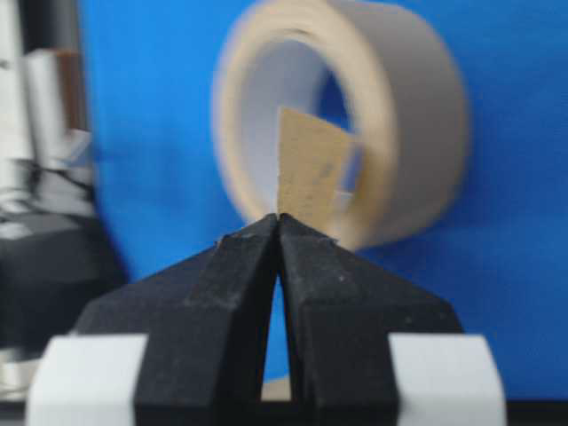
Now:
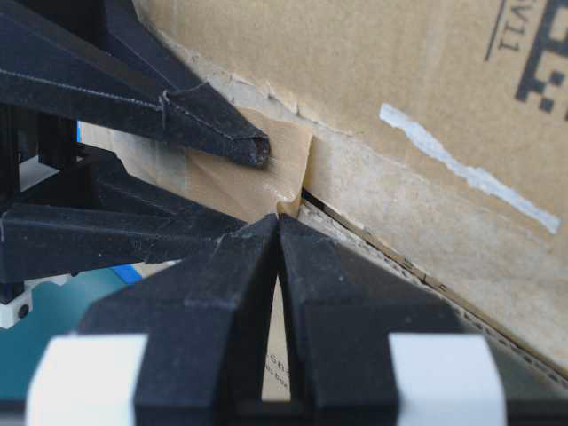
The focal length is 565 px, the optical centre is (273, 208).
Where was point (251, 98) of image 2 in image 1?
out of view
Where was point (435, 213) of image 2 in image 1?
out of view
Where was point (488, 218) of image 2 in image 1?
out of view
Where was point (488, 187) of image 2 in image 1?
out of view
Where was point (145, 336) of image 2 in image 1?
on the gripper
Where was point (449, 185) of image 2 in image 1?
out of view
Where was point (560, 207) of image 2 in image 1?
out of view
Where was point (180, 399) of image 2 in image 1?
on the gripper
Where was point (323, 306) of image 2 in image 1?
on the gripper
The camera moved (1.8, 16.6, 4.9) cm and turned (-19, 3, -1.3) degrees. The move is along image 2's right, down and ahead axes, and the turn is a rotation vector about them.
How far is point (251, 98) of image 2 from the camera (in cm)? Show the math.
In image 1: out of view, so can't triangulate
Depth by eye ≈ 15.5 cm
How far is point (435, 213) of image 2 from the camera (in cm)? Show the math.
In image 1: out of view, so can't triangulate
Depth by eye ≈ 12.0 cm
